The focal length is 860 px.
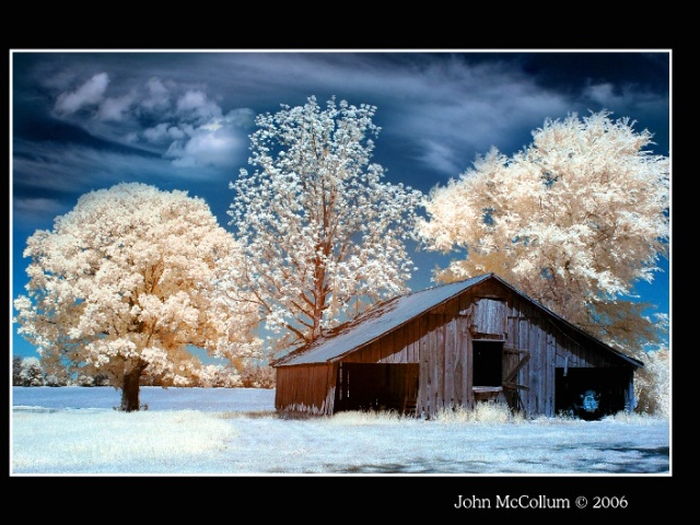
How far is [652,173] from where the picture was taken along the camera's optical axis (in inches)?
1287

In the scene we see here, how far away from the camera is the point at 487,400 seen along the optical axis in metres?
26.5

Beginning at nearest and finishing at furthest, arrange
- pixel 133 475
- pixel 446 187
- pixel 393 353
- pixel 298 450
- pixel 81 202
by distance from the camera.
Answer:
pixel 133 475
pixel 298 450
pixel 393 353
pixel 81 202
pixel 446 187

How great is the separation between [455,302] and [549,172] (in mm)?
10496

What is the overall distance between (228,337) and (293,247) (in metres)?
4.15

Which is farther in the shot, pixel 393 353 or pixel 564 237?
pixel 564 237

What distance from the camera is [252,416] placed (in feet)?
96.6

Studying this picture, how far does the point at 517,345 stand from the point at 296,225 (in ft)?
32.2

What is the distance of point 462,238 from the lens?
1422 inches

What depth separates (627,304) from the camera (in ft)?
113

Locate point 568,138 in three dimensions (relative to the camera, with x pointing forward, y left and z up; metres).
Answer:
(34.13, -8.61, 4.90)

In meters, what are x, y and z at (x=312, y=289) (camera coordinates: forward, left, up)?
(32.83, 1.44, -1.02)

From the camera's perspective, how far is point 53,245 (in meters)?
30.8

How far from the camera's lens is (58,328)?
30.9 metres

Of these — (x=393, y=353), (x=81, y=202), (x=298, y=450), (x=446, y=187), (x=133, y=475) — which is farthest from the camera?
(x=446, y=187)

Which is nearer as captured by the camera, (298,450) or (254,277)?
(298,450)

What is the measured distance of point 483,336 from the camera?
2659 centimetres

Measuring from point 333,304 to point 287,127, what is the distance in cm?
676

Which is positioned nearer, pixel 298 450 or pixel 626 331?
pixel 298 450

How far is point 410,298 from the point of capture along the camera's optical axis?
3090 cm

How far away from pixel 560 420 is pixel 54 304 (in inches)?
702

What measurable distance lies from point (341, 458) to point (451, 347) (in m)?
9.65

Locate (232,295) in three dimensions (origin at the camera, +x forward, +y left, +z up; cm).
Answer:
(3177, 434, -123)
